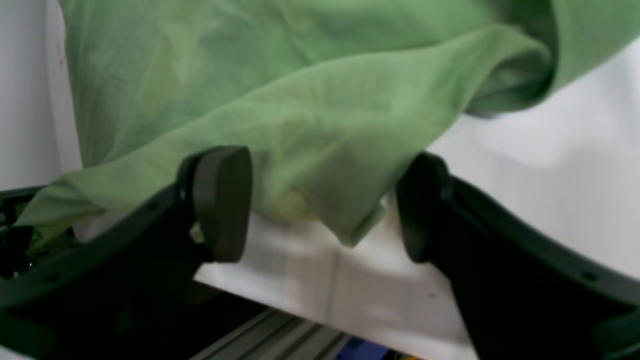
the spot at pixel (400, 300) depth from viewpoint:
6 inches
farther target (the spot at pixel (482, 131), the spot at pixel (595, 18)):
the spot at pixel (482, 131)
camera range to the spot at pixel (634, 82):
4 inches
camera range to the spot at pixel (495, 135):
5 inches
the spot at pixel (629, 220) range from camera:
4 inches
depth of the spot at pixel (588, 96):
4 inches
spatial distance the spot at pixel (495, 135) to the spot at pixel (400, 300):
4 inches
